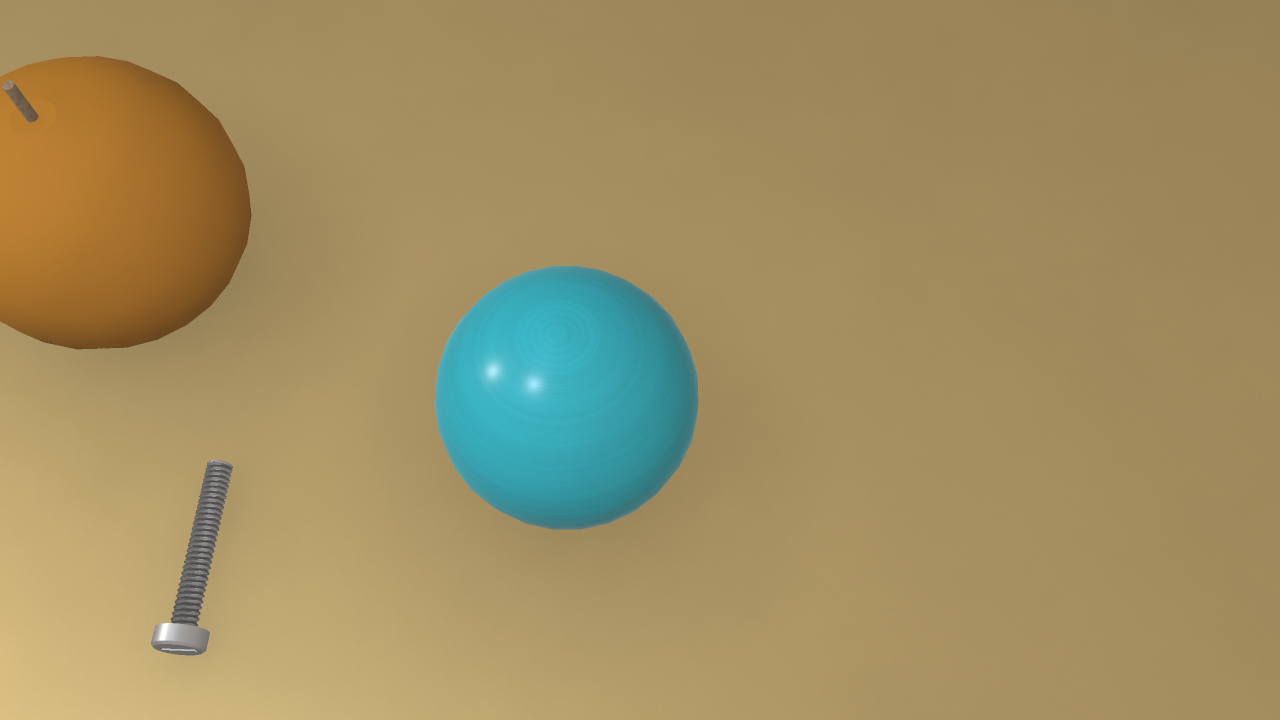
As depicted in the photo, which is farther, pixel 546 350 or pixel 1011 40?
pixel 1011 40

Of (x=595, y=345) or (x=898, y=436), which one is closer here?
(x=595, y=345)

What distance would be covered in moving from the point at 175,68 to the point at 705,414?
18.7cm

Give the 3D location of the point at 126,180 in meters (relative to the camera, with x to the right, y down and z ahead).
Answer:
(-0.109, -0.038, 0.241)

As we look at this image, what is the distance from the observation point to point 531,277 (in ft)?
0.774

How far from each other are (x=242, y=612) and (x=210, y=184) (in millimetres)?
96

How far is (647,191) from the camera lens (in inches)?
12.08

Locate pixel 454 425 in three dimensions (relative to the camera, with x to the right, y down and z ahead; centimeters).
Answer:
(-3.7, 1.3, 23.0)

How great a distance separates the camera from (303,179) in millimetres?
310

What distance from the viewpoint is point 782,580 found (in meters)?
0.257

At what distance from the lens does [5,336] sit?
28.9cm

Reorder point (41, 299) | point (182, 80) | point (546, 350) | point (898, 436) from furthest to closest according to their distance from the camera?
point (182, 80), point (898, 436), point (41, 299), point (546, 350)

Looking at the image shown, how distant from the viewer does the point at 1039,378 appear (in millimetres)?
279

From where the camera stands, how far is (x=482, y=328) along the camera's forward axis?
22.9 centimetres

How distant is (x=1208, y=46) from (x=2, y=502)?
34.2 cm

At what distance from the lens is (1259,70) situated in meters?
0.323

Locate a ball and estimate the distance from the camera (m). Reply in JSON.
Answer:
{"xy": [566, 397], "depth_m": 0.219}

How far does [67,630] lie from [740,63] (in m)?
0.226
